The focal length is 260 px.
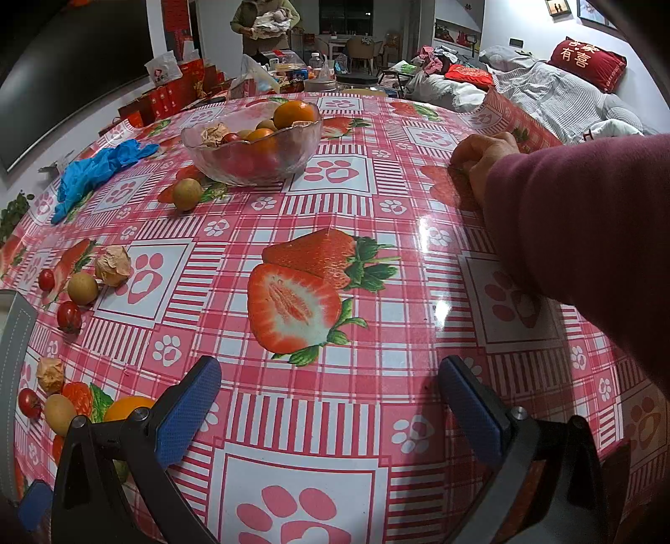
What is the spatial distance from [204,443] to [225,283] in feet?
0.295

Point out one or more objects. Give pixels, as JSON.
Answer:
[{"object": "clear glass bowl", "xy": [251, 168]}]

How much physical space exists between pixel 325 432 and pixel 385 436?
2.6cm

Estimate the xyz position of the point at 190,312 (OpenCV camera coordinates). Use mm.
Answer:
(-78, 15, 131)

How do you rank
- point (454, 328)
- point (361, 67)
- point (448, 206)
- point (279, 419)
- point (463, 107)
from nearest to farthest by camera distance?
point (279, 419) → point (454, 328) → point (448, 206) → point (463, 107) → point (361, 67)

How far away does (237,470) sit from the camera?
0.085 metres

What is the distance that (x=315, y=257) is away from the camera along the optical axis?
152 millimetres

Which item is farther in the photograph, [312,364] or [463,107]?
[463,107]

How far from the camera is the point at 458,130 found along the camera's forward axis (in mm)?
304

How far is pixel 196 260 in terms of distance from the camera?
153 millimetres

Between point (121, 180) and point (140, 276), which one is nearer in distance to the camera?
point (140, 276)

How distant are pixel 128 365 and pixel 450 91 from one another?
202.4 cm

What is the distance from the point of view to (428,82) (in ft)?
5.071

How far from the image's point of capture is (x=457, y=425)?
0.095 meters

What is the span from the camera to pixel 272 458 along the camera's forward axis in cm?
8.9

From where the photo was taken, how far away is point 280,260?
15.2 centimetres

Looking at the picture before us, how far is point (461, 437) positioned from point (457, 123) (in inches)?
17.43

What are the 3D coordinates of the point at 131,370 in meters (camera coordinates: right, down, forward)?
(-0.111, 0.048, 0.108)
